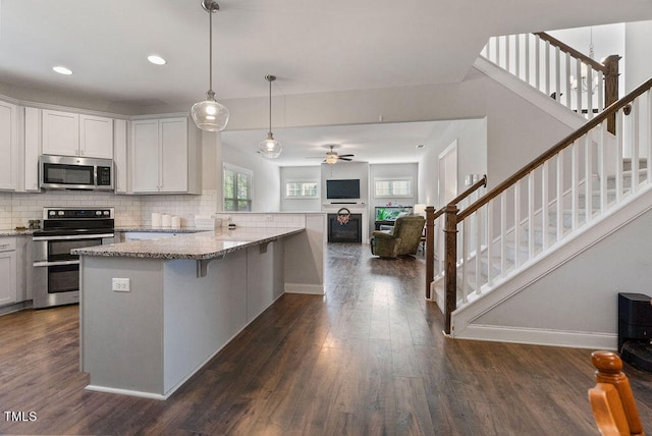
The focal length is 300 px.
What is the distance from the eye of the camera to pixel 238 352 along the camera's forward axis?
236 centimetres

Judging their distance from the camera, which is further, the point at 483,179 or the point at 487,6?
the point at 483,179

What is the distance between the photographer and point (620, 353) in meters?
2.28

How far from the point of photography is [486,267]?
10.6 ft

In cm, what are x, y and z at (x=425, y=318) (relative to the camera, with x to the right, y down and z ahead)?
(102, 103, 310)

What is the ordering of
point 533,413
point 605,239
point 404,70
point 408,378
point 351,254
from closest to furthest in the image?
1. point 533,413
2. point 408,378
3. point 605,239
4. point 404,70
5. point 351,254

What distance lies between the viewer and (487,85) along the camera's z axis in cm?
355

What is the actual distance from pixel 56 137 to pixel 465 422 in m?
5.04

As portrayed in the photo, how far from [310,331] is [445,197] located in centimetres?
418

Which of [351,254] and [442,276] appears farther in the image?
[351,254]

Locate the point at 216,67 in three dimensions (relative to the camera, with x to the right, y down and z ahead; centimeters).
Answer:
(-120, -164, 329)

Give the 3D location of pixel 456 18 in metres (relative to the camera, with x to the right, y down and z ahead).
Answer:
(1.07, -1.63, 2.46)

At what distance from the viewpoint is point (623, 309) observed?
2287 mm

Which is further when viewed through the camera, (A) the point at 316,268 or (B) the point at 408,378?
(A) the point at 316,268

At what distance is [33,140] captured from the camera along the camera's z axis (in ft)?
11.8

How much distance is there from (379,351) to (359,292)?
5.42ft

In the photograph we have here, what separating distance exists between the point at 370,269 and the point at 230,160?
447 centimetres

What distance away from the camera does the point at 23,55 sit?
118 inches

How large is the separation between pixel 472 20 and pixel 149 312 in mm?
3227

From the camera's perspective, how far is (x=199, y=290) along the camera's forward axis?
215 centimetres

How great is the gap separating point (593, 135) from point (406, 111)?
6.64ft

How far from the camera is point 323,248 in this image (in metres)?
3.97

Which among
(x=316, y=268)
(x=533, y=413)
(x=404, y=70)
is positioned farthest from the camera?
(x=316, y=268)
